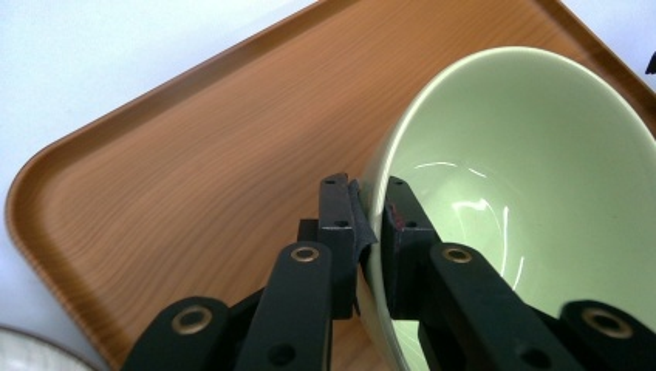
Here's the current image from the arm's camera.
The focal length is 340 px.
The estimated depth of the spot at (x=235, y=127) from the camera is 19 centimeters.
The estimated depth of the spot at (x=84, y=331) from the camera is 13 centimeters.
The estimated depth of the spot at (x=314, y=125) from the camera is 20 centimeters.
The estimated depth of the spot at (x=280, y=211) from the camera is 18 centimeters.
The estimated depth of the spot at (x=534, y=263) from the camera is 14 centimeters.
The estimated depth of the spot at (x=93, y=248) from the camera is 15 centimeters.
